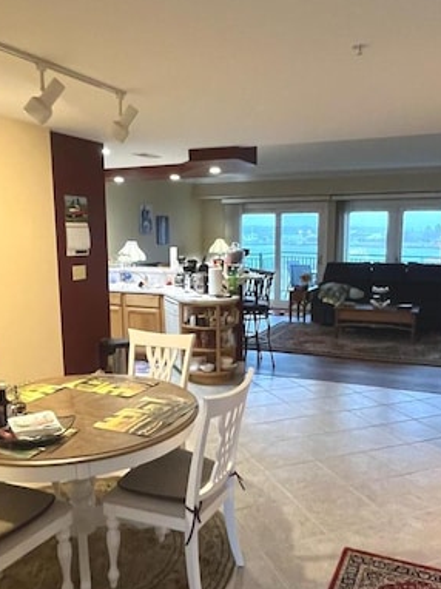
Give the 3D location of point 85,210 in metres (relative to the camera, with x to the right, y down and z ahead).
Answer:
(-1.09, -0.66, 4.35)

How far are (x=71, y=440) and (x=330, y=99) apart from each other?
239cm

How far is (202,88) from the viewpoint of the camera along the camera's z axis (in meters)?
2.93

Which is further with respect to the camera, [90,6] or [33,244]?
[33,244]

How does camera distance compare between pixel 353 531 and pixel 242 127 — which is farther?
pixel 242 127

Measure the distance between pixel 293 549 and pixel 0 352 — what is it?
2.27 meters

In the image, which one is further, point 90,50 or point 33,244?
point 33,244

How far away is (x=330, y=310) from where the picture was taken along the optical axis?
855 cm

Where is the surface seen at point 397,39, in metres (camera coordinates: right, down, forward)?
(0.70, -1.00, 2.14)

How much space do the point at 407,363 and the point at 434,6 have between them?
5.08m

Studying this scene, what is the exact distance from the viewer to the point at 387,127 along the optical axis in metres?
4.10

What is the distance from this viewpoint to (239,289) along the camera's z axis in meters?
5.91

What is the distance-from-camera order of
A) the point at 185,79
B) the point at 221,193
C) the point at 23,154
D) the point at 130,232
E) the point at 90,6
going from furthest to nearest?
1. the point at 221,193
2. the point at 130,232
3. the point at 23,154
4. the point at 185,79
5. the point at 90,6

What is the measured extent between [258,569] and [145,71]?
7.89 feet

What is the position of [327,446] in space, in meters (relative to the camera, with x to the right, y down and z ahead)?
(0.79, 1.12, 3.79)

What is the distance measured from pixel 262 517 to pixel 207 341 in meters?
2.84

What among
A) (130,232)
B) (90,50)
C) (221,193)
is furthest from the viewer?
(221,193)

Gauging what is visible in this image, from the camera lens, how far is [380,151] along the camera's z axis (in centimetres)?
685

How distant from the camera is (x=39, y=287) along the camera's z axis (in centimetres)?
389

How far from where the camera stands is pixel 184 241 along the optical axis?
10540 millimetres

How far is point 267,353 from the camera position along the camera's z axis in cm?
684

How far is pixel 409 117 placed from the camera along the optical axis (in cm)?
373

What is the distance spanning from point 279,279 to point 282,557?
8362 millimetres
